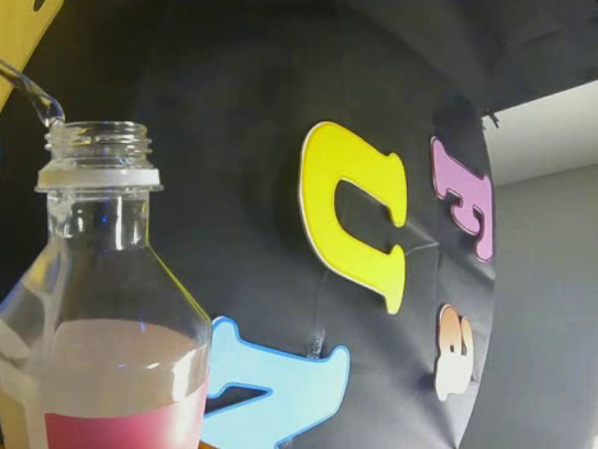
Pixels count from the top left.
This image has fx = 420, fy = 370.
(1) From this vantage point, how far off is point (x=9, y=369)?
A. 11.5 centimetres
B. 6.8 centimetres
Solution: B.
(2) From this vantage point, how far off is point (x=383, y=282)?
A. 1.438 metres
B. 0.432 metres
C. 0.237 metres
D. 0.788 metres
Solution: D.
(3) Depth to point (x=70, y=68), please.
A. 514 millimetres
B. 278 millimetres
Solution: A.
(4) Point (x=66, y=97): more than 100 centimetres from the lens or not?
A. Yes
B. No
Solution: B.
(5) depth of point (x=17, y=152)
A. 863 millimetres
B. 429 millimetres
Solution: B.
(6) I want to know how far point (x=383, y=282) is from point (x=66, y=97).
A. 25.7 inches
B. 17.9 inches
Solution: A.
